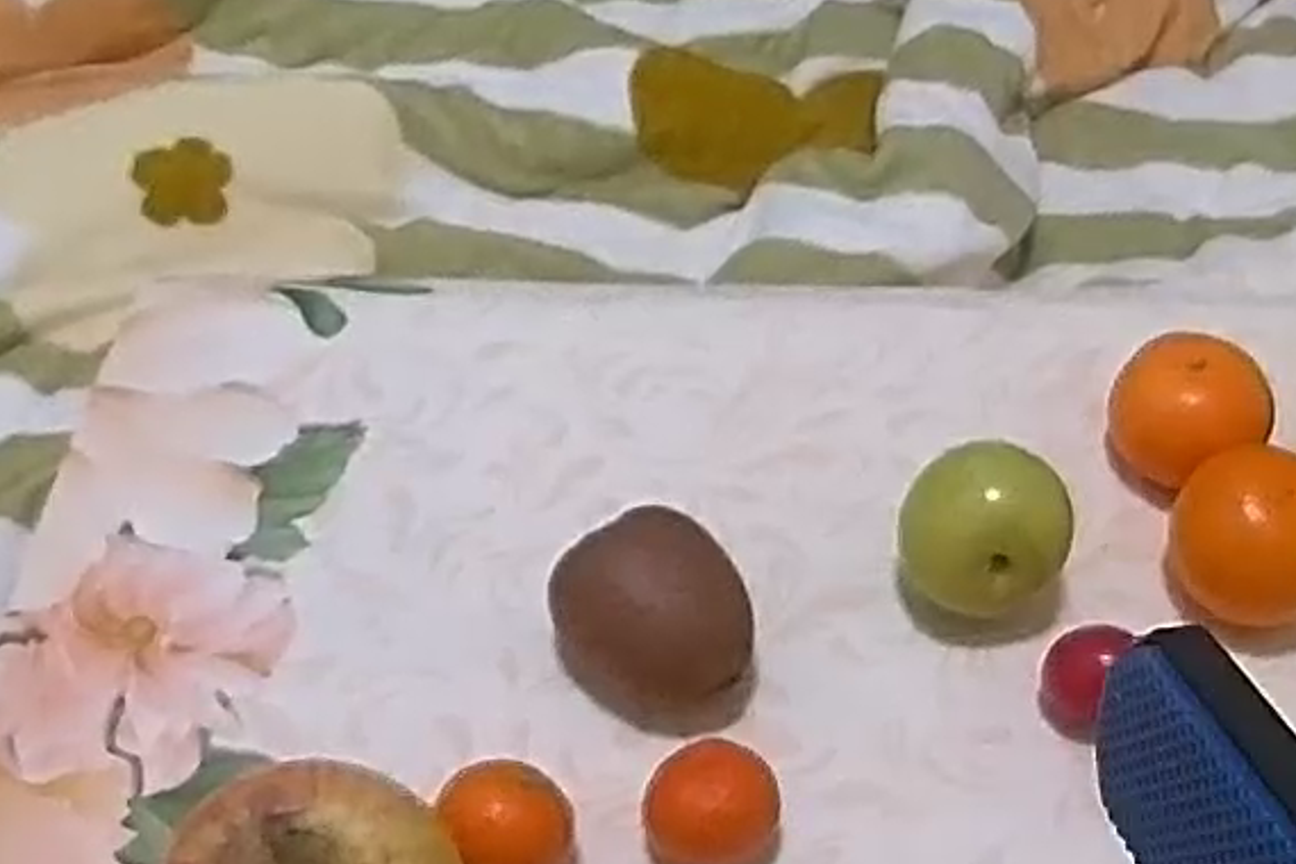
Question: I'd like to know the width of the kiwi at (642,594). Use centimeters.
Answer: 5.5

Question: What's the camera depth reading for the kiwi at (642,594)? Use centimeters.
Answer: 37.9

